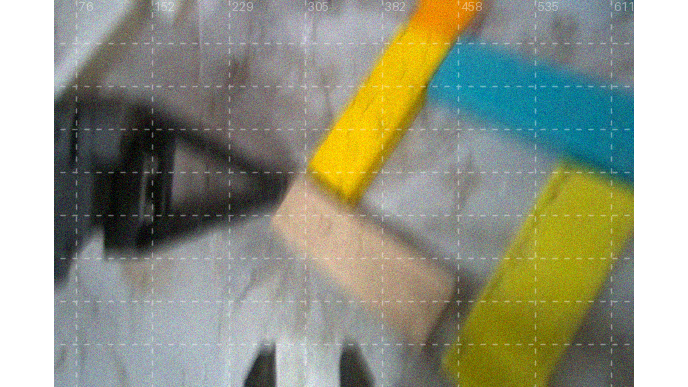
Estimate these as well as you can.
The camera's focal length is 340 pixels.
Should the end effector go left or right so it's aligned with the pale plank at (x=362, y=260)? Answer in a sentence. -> Pretty sure it's right.
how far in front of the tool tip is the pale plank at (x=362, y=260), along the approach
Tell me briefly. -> Estimated 2.2 in.
